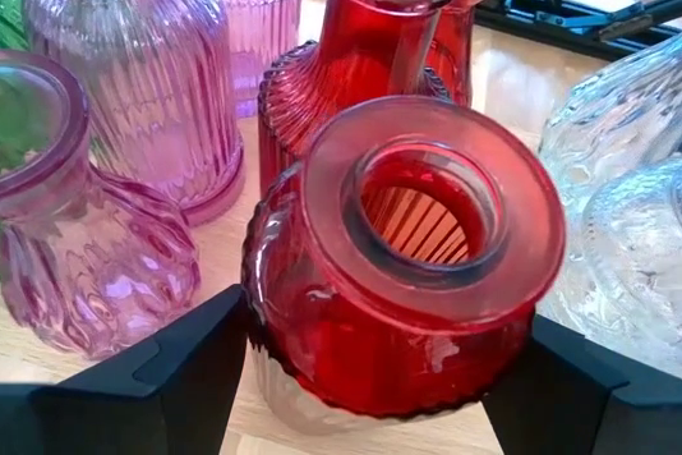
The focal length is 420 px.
### If the pink vase at (100, 277) is the target, which direction of camera turn would worsen the aim, right or left?
Right

### When painting this scene from back to front, would the red vase at (364, 302) be painted before the pink vase at (100, 277)?
No

### Suppose the red vase at (364, 302) was accidentally set down in the pink vase at (100, 277)'s spot. To return it, should it go right or left in this view?
Right

